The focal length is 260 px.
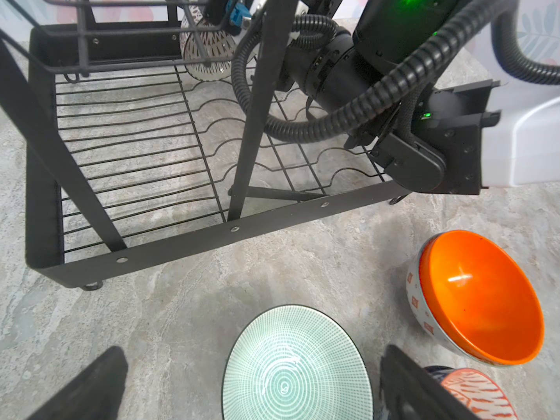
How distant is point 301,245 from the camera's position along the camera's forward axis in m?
0.311

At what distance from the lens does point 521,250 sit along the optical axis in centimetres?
39.7

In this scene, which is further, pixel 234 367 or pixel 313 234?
pixel 313 234

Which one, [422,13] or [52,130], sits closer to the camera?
[52,130]

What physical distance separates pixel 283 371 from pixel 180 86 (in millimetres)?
353

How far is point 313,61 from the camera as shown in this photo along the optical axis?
0.236m

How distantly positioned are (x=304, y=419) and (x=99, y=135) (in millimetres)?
356

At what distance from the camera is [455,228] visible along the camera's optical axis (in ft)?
1.267

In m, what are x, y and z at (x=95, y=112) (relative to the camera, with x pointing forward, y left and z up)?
(0.313, 0.237, 0.117)

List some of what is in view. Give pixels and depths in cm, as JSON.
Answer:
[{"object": "round mint green bowl", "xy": [297, 374], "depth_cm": 23.7}]

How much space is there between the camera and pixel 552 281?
1.265ft

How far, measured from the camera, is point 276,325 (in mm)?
224

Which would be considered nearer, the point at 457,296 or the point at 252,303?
the point at 252,303

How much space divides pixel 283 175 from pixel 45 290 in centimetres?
27.6

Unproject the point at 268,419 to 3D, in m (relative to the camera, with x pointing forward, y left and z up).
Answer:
(0.215, 0.011, -0.160)

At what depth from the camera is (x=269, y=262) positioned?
0.291 meters

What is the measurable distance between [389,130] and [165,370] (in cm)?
26.5

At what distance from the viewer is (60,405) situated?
61mm
